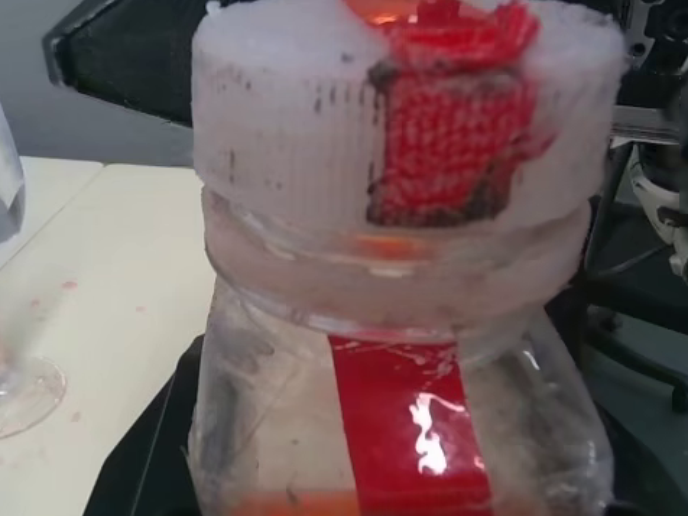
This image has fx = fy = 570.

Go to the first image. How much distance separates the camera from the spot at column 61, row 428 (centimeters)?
29.3
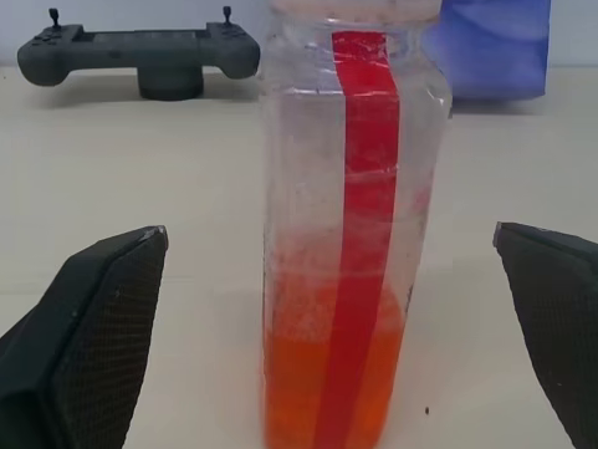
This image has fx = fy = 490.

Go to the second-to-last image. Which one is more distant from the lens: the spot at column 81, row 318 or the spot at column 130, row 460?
spot at column 81, row 318
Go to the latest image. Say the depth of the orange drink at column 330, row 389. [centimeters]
15.6
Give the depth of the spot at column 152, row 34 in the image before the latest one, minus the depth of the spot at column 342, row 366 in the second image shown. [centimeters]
-7.1
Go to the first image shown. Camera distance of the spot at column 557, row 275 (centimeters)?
6.6
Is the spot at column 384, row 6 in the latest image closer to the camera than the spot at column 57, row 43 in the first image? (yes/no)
No
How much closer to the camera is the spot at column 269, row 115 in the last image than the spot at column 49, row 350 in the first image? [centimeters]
22.5
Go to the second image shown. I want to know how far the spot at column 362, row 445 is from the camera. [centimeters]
17.4
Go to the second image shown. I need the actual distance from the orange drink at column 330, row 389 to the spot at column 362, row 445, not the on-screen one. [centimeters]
3.3
